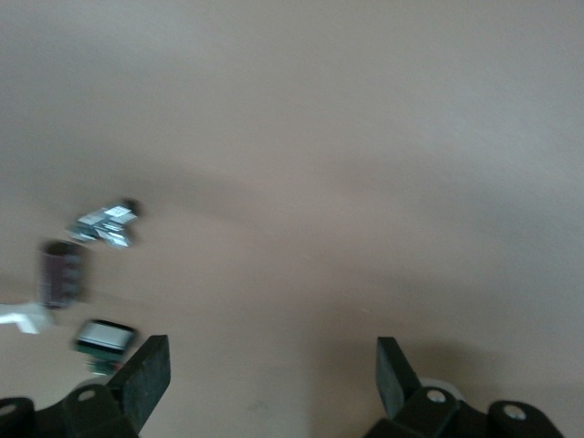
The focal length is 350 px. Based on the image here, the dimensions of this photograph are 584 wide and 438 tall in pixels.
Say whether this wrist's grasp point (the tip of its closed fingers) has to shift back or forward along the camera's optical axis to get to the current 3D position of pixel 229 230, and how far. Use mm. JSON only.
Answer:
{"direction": "forward", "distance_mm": 170}

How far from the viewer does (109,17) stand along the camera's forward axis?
0.277 m

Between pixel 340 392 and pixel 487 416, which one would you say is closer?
pixel 487 416

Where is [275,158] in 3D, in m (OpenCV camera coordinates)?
(-0.017, -0.057, 0.311)

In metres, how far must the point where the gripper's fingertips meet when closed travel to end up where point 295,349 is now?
0.226

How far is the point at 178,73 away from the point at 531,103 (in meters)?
0.294

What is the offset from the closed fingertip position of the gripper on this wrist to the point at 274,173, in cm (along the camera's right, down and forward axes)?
(-0.8, -10.6, 15.1)

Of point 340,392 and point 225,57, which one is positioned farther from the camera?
point 340,392

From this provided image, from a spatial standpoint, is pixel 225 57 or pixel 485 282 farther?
pixel 485 282

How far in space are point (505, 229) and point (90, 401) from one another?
1.130 feet

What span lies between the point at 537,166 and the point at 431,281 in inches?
5.48

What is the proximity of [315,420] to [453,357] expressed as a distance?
0.570ft

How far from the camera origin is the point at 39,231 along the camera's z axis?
0.339 meters

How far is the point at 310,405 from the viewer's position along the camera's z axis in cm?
40.4

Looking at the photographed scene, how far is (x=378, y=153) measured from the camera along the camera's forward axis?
1.009 ft

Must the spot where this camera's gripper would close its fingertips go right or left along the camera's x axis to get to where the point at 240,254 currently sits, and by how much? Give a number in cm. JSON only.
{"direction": "left", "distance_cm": 4.2}

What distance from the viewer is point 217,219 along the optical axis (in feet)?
1.085

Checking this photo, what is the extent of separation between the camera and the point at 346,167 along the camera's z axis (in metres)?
0.312

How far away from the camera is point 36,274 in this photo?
35.5cm

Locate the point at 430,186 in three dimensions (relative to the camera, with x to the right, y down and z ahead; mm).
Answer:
(121, -33, 316)

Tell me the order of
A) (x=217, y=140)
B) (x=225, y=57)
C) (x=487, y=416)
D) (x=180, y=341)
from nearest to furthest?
(x=487, y=416)
(x=225, y=57)
(x=217, y=140)
(x=180, y=341)

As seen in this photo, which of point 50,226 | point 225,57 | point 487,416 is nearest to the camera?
point 487,416

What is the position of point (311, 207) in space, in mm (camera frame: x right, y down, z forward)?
(15, -14, 325)

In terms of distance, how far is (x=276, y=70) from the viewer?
11.31 inches

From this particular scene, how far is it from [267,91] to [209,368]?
295mm

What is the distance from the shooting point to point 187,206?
32.7 cm

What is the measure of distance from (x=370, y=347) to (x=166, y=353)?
0.268 m
